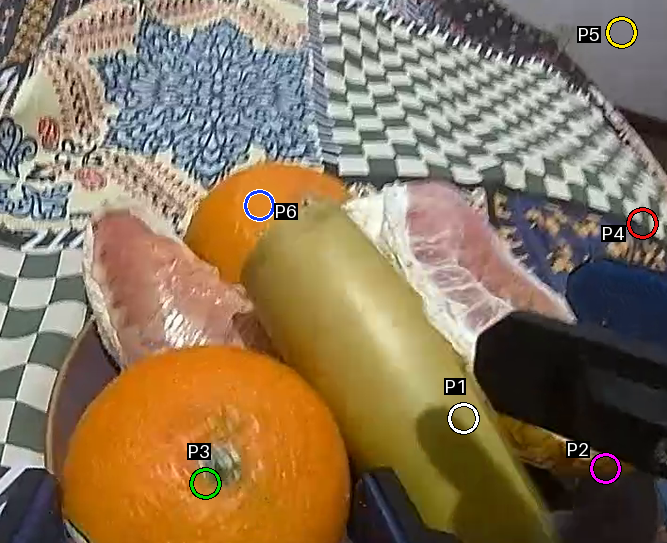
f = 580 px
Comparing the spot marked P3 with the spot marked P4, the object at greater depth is the spot marked P4.
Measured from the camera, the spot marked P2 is 14.1 cm away.
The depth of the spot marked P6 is 17.3 cm.
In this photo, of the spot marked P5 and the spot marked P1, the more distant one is the spot marked P5.
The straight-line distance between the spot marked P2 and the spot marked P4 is 22.4 cm.
